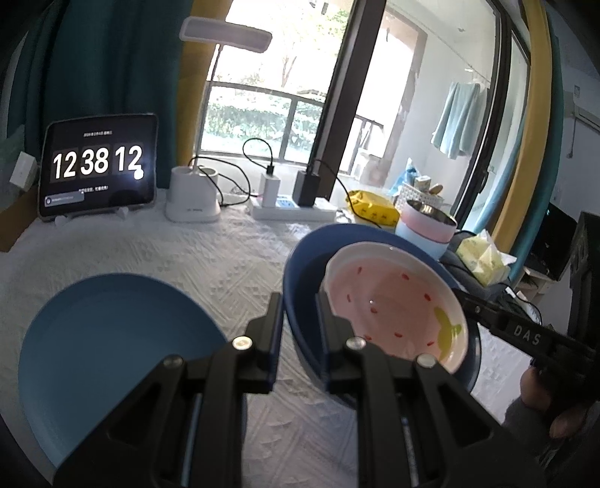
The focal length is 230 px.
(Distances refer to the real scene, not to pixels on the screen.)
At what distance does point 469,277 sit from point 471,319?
12.48 inches

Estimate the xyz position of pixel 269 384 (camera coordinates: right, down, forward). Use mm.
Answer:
(-10, 47, 66)

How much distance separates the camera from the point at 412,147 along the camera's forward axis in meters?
2.08

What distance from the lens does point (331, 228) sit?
182mm

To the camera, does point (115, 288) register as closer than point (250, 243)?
Yes

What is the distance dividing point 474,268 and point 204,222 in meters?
0.54

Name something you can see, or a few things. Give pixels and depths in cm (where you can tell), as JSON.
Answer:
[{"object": "tablet clock", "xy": [98, 165]}, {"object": "dark blue plate", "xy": [304, 262], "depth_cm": 15.3}, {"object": "light blue plate", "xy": [113, 338], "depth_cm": 14.3}]

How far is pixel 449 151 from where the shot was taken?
1.40 m

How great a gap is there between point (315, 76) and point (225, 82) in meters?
0.77

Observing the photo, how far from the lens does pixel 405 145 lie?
6.781 feet

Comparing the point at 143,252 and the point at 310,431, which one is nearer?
the point at 310,431

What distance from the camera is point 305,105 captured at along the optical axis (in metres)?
1.79

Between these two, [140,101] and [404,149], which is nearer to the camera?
[140,101]

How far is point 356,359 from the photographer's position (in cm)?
7.1

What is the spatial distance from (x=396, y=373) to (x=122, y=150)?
1.506 ft

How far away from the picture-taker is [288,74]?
1.58m

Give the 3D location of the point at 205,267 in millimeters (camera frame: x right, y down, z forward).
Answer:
(-117, 32, 274)

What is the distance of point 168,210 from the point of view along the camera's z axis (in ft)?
1.15
